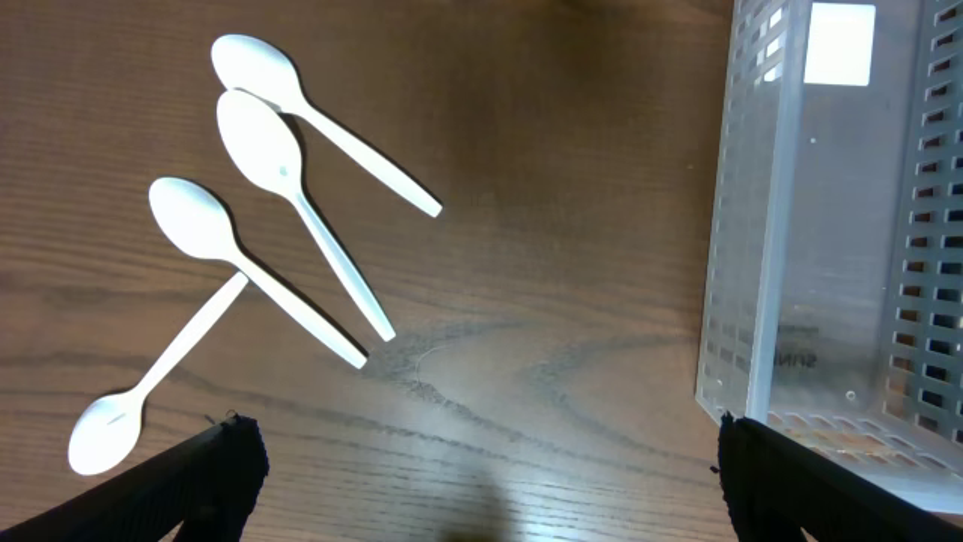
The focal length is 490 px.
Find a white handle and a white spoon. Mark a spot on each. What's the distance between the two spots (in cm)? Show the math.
White handle: at (349, 276), depth ≈ 29.1 cm
White spoon: at (256, 134), depth ≈ 28.2 cm
Gap across the image ≈ 9.7 cm
Depth gap = 29.1 - 28.2 = 0.9 cm
Distance = √(gap across the image² + depth gap²) = √(9.7² + 0.9²) = 9.7 cm
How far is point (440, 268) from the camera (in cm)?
29.0
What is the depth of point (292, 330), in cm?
29.5
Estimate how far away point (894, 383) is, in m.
0.275
